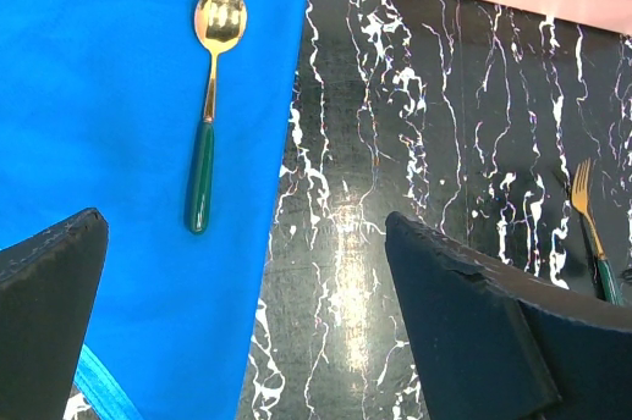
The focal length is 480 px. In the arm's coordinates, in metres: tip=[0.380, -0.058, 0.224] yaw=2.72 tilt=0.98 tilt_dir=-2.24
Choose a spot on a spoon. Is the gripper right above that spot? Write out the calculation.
Spoon: pixel (221, 15)
Spot straight below the gripper: (150, 204)
Error right in the image ~ 0.045 m
Error up in the image ~ 0.140 m
Image right, in the arm's axes = (cos(yaw), sin(yaw)) = (cos(2.72), sin(2.72)) = (-0.912, 0.409)
Image up, in the arm's axes = (-sin(yaw), cos(yaw)) = (-0.409, -0.912)
Move = error right * image right + error up * image up = 0.045 * (-0.912, 0.409) + 0.140 * (-0.409, -0.912) = (-0.098, -0.109) m
Goal = tip + move = (0.380, -0.058) + (-0.098, -0.109) = (0.282, -0.167) m
Distance to move = sqrt((-0.098)**2 + (-0.109)**2) = 0.147 m
Lined up (within 0.02 m)? 0.147 >= 0.02, so no
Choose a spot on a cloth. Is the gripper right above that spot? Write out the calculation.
Cloth: pixel (37, 65)
Spot straight below the gripper: (150, 204)
Error right in the image ~ -0.079 m
Error up in the image ~ 0.095 m
Image right, in the arm's axes = (cos(yaw), sin(yaw)) = (cos(2.72), sin(2.72)) = (-0.912, 0.409)
Image up, in the arm's axes = (-sin(yaw), cos(yaw)) = (-0.409, -0.912)
Move = error right * image right + error up * image up = -0.079 * (-0.912, 0.409) + 0.095 * (-0.409, -0.912) = (0.033, -0.119) m
Goal = tip + move = (0.380, -0.058) + (0.033, -0.119) = (0.413, -0.177) m
Distance to move = sqrt(0.033**2 + (-0.119)**2) = 0.123 m
Lined up (within 0.02 m)? 0.123 >= 0.02, so no
